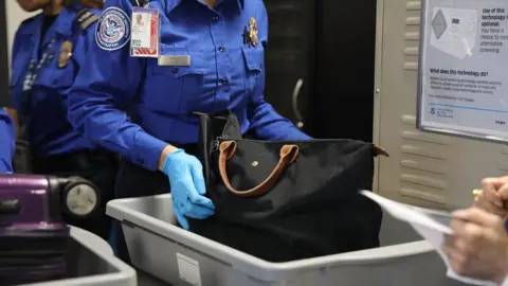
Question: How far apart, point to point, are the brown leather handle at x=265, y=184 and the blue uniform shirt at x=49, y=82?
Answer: 118 centimeters

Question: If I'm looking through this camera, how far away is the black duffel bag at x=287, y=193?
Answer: 190 centimeters

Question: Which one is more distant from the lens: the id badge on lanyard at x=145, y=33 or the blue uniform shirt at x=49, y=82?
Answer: the blue uniform shirt

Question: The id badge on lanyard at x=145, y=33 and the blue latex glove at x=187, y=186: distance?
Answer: 37 centimeters

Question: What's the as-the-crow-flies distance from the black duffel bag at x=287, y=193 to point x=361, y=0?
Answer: 139 centimeters

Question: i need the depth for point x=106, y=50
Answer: 228 centimeters

